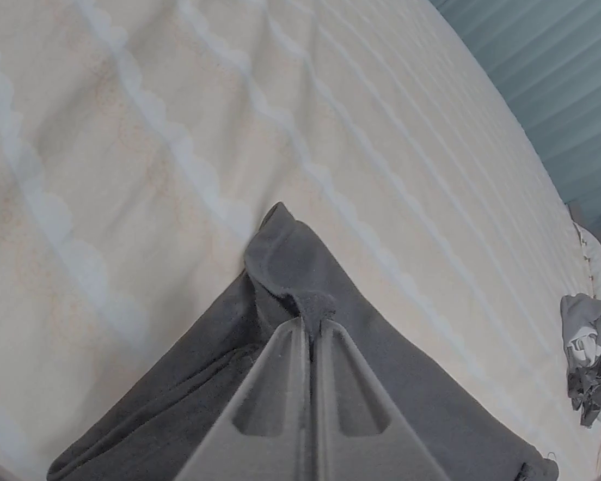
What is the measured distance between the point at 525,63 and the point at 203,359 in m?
1.626

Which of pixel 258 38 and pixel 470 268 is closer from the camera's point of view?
pixel 258 38

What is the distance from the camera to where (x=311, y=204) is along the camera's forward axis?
19.3 cm

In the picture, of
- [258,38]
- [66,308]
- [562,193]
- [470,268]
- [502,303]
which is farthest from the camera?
[562,193]

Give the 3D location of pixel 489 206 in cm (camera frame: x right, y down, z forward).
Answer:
(29.1, -4.1, 38.3)

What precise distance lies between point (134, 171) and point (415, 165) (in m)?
0.267

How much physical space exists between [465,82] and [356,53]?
472 millimetres

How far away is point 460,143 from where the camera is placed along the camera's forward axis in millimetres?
389

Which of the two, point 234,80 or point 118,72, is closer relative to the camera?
point 118,72

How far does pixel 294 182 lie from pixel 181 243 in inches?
3.37

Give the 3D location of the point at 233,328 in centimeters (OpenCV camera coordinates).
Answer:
(-3.2, 4.3, 13.7)

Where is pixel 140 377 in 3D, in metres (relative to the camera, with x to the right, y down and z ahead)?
(-0.071, 0.064, 0.116)

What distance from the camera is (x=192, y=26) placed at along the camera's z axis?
16.8 cm

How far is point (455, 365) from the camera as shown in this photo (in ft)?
0.774

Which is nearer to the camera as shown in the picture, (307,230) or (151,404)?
(151,404)

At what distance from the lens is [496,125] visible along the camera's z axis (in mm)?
609

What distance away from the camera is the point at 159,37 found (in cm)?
15.1

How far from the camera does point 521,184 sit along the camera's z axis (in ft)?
1.867

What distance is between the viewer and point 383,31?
0.369 meters

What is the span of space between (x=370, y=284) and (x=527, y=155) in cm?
95.1

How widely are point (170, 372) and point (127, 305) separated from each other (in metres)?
0.036

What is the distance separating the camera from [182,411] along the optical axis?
0.366 ft

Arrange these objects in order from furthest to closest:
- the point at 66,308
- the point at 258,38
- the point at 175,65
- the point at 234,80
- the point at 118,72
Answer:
the point at 258,38 → the point at 234,80 → the point at 175,65 → the point at 118,72 → the point at 66,308
